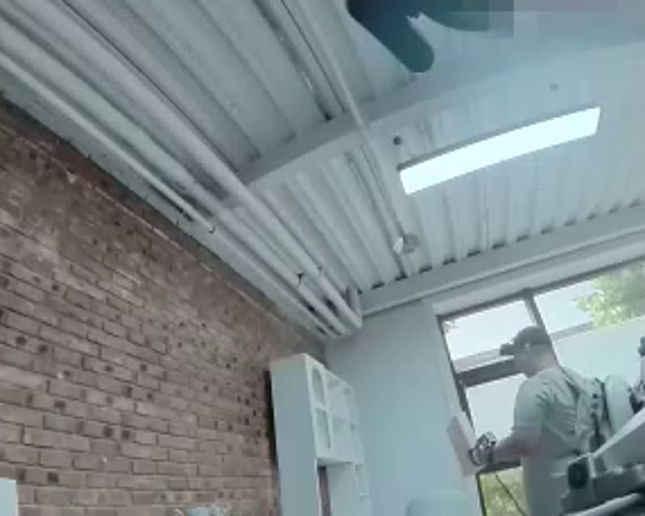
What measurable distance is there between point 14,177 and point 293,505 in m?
2.13

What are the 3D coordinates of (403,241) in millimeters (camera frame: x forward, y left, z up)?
(2488, -570, 128)

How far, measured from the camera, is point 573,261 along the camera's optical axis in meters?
3.04

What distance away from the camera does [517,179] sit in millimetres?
2726

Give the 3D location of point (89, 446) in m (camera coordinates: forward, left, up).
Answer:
(0.882, 0.806, -0.611)

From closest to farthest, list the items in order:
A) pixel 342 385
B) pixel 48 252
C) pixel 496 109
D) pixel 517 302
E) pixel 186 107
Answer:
pixel 48 252, pixel 186 107, pixel 496 109, pixel 342 385, pixel 517 302

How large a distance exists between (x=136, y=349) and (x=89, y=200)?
74.7cm

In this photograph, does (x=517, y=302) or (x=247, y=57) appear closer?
(x=247, y=57)

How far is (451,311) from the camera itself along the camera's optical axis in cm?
354.2

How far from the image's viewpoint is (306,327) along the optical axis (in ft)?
10.94

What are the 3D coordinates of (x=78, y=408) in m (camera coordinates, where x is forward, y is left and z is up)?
(0.918, 0.849, -0.477)

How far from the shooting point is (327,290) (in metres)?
2.79

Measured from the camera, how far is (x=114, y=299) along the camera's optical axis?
1315 mm

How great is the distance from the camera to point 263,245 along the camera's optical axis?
7.486 feet

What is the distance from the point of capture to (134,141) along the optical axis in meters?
1.49

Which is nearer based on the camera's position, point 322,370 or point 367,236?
point 322,370

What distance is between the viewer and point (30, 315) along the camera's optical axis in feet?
3.02

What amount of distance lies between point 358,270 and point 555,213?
1.94 meters

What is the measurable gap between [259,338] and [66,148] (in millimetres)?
1669

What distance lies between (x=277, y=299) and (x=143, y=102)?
1.84m

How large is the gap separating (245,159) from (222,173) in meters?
0.50

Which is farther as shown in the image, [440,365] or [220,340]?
[440,365]

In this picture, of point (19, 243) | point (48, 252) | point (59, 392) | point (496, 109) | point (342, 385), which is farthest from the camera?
point (342, 385)
